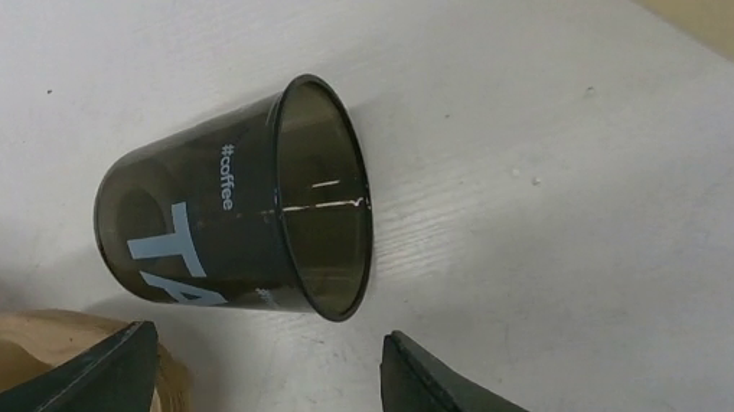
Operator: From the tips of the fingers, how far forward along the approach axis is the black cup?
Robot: Around 1.7 inches.
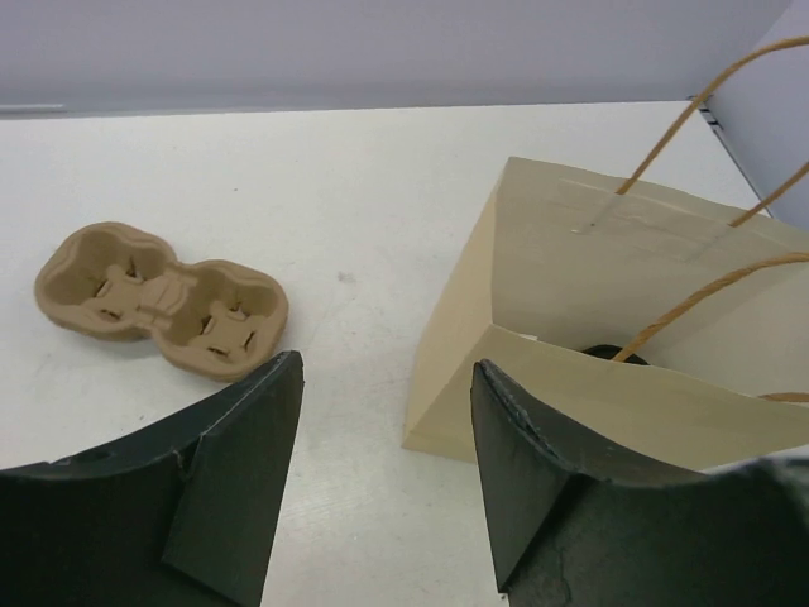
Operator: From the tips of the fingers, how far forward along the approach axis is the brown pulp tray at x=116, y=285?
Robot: Around 9.2 inches.
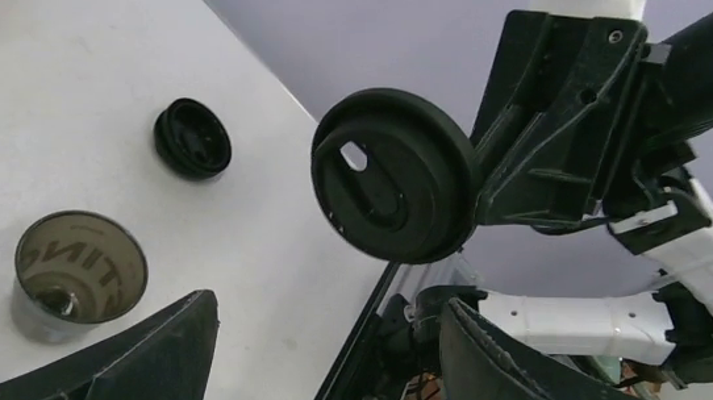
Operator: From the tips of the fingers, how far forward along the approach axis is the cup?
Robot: Around 6.8 inches.
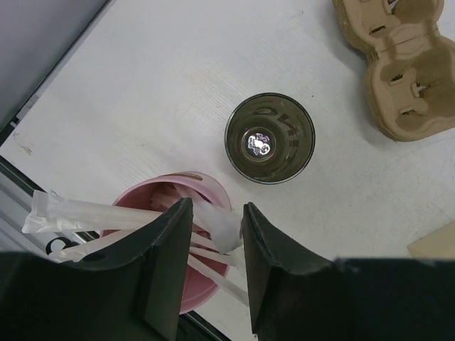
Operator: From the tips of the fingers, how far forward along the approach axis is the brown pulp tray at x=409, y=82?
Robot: Around 8.9 inches.
